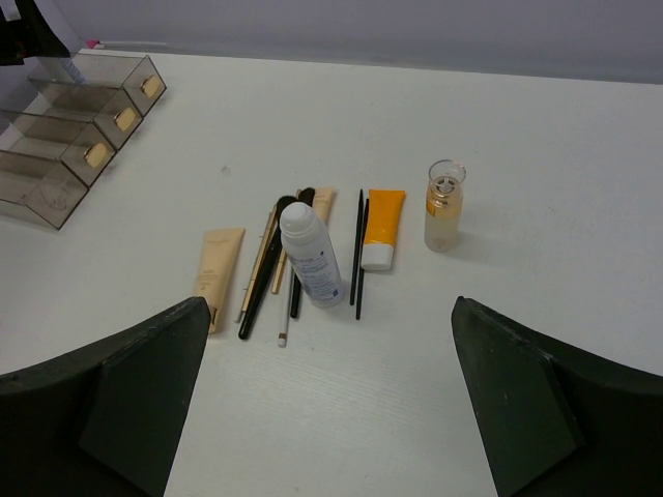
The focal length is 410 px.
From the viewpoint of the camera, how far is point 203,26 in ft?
2.49

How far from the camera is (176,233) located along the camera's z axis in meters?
0.55

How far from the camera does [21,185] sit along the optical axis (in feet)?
2.12

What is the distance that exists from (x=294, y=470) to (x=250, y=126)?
0.48 meters

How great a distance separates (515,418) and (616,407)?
1.52 inches

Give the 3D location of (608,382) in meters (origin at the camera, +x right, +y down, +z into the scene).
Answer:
(0.047, 0.023, 0.068)

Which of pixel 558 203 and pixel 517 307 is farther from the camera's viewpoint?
pixel 558 203

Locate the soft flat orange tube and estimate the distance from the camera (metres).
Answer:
(383, 222), 0.482 metres

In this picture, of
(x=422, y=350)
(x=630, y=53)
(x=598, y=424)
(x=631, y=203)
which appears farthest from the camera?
(x=630, y=53)

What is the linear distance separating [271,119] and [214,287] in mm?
302

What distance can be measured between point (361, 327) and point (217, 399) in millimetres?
167

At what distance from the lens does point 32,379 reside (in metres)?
0.07

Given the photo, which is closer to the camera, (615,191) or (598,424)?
(598,424)

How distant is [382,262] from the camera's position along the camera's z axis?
17.83 inches

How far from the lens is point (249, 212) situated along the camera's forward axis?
0.54 m

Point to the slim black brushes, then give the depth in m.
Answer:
(264, 281), 0.475 m

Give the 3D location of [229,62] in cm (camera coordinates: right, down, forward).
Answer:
(-17.8, -33.4, 73.5)

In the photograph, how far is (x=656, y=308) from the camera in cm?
39.5

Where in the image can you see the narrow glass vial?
(444, 207)

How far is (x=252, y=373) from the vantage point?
0.43 metres
